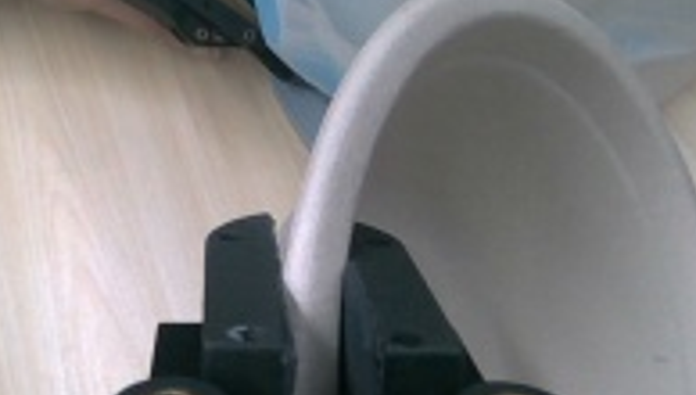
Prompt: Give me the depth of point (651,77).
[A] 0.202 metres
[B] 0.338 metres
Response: [B]

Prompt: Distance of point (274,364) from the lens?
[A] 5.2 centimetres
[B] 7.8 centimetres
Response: [B]

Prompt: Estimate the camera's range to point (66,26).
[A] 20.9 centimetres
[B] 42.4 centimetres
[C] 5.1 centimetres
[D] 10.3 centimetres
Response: [B]

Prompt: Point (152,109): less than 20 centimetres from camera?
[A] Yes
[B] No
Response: [B]

